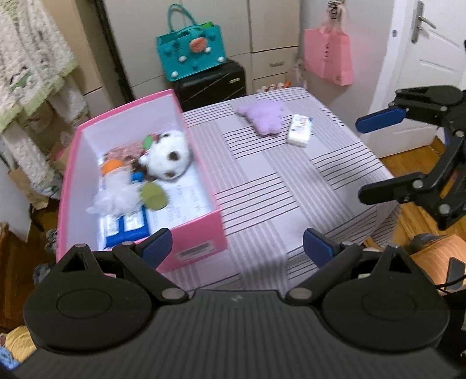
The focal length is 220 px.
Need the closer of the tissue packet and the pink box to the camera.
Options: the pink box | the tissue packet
the pink box
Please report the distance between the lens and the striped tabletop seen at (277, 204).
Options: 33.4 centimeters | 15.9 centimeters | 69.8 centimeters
33.4 centimeters
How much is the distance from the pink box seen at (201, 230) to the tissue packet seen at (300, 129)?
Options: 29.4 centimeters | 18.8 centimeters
29.4 centimeters
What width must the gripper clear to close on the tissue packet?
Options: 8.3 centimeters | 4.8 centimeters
4.8 centimeters
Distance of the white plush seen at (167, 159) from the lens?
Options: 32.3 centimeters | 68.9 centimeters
32.3 centimeters
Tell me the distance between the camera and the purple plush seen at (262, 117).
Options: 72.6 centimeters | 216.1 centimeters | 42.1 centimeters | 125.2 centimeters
42.1 centimeters
